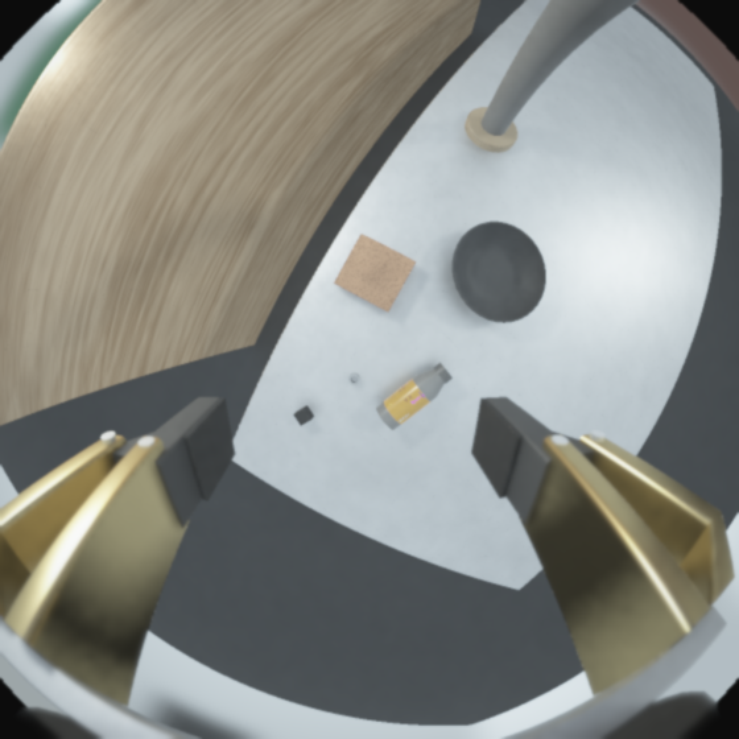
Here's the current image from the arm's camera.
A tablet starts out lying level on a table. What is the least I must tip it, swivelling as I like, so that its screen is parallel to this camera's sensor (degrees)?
11
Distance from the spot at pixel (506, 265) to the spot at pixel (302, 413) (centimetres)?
38.5
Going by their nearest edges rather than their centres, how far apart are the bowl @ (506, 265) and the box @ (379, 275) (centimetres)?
4.9
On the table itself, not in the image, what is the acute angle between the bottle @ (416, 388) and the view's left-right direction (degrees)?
40
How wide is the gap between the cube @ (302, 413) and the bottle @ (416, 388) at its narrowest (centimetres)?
10.2
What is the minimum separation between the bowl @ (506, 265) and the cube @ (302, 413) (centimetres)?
28.1
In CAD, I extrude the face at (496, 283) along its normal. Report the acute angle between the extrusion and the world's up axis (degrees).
0
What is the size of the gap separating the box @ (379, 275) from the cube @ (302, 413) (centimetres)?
18.7
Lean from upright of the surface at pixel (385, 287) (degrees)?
90
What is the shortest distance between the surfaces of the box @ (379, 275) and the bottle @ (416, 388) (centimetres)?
9.7
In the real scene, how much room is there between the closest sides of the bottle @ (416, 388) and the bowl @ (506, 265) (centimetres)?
8.6
